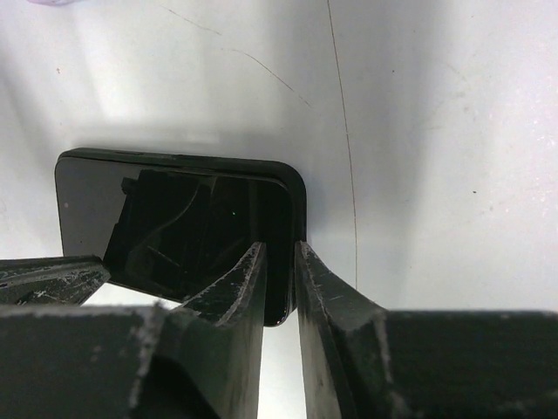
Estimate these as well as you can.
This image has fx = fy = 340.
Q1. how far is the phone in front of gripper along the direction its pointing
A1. Roughly 2.4cm ahead of the tips.

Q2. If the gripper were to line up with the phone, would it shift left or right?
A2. Left, as far as I can tell.

